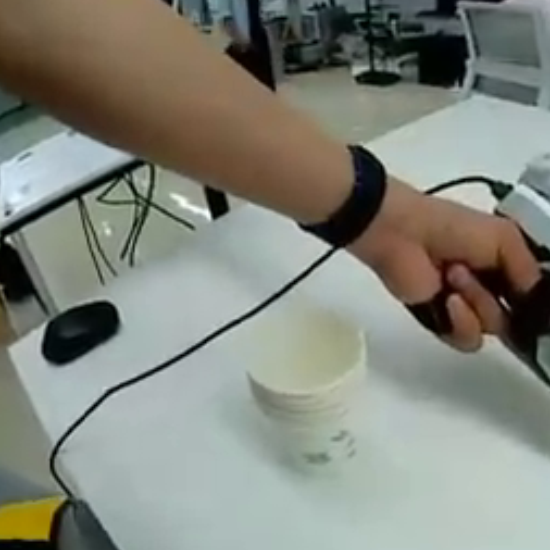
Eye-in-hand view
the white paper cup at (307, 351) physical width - 6.2 centimeters
